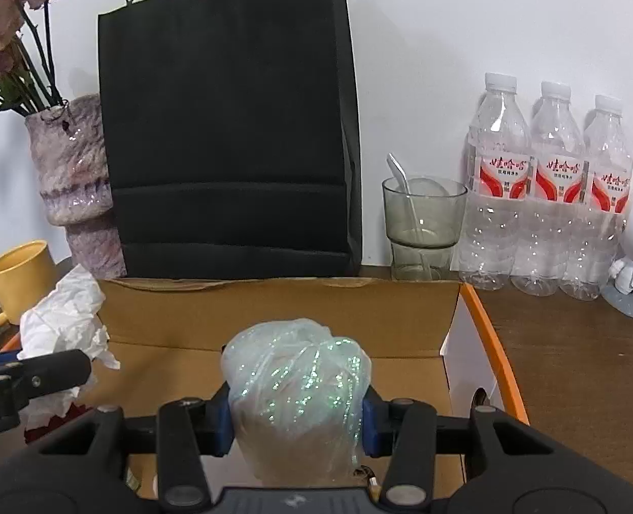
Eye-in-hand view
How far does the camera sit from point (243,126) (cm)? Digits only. 30.5
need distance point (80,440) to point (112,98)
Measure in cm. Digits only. 35.6
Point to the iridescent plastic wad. (296,376)
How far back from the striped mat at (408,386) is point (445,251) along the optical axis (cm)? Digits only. not in the image
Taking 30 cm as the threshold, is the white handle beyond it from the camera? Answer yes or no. white handle not visible
